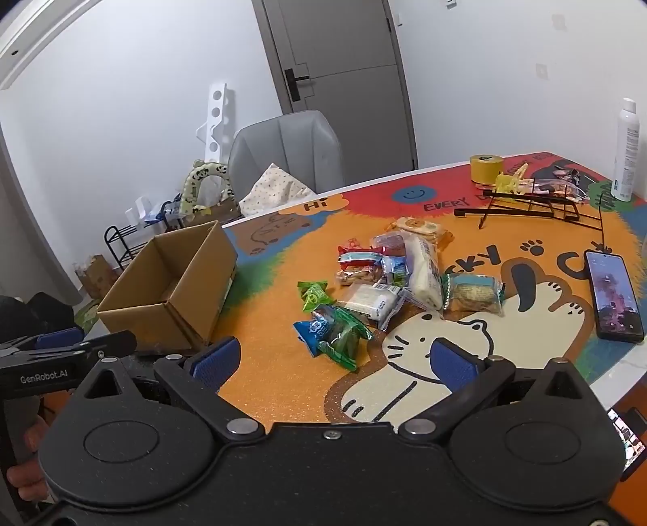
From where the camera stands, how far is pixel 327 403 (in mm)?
282

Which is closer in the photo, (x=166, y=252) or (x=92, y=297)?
(x=166, y=252)

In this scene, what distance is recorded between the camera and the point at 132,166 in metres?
1.794

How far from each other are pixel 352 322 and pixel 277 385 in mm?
109

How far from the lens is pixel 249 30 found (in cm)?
145.2

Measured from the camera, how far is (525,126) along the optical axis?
0.829 m

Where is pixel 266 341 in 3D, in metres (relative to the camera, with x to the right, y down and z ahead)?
(-0.083, 0.093, 0.369)

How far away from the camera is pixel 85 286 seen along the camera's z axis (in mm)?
2016

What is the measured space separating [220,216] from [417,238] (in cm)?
165.5

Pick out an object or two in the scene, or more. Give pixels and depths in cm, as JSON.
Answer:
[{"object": "green packet", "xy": [313, 295], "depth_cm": 37.9}, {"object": "blue packet", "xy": [311, 330], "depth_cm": 32.7}]

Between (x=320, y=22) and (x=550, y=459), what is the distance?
217.3cm

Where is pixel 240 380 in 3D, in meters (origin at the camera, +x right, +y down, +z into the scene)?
(-0.107, 0.132, 0.326)

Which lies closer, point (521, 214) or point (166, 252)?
point (521, 214)

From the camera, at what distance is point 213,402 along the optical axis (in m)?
0.064

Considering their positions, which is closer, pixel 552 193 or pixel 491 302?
pixel 491 302

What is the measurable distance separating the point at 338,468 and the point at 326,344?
0.882 ft

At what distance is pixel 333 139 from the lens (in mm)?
1062

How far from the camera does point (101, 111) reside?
150.7 cm
